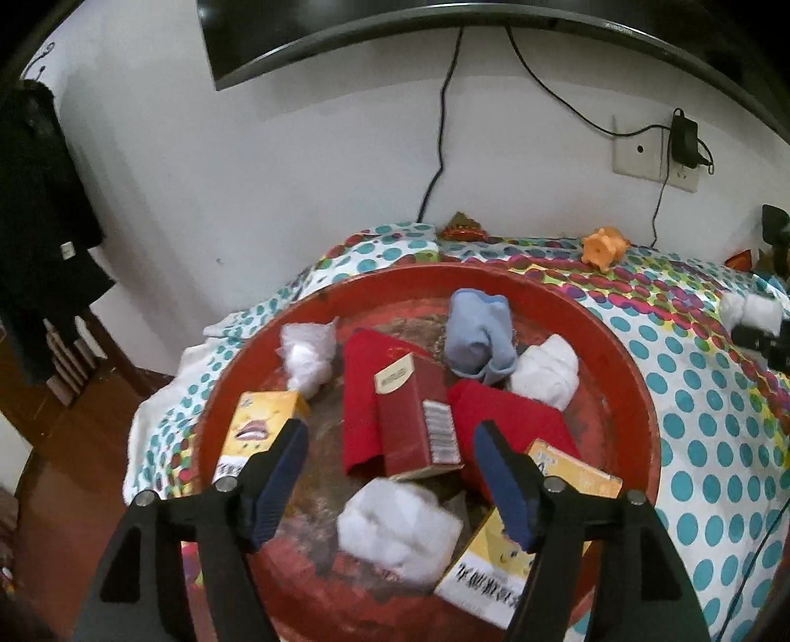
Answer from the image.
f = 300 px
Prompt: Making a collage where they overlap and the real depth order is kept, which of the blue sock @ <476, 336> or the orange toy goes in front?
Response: the blue sock

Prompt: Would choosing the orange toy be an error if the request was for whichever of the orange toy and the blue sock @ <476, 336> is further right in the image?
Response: no

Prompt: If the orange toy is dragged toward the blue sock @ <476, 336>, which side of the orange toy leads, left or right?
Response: left

